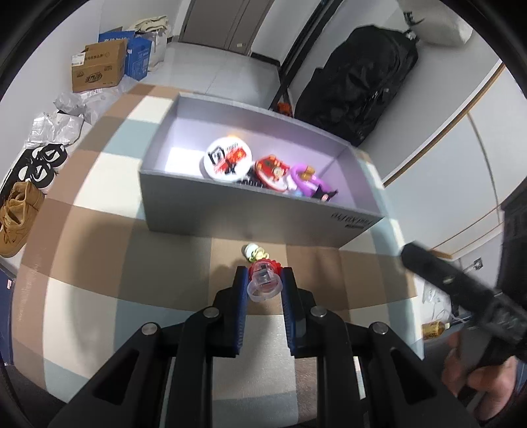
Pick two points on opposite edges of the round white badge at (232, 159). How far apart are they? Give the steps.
Physical span ≈ 4.3 cm
Opposite edges: (203, 159), (252, 159)
Span in pixels = 252 - 203 = 49 px
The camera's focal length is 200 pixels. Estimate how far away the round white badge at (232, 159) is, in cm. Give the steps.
Depth = focal length * physical span / span in pixels = 200 * 4.3 / 49 = 17.6 cm
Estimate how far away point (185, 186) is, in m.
0.101
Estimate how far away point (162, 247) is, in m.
0.134
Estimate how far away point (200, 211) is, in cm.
12.2
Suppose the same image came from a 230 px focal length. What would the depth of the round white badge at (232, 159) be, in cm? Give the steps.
Depth = focal length * physical span / span in pixels = 230 * 4.3 / 49 = 20.2 cm
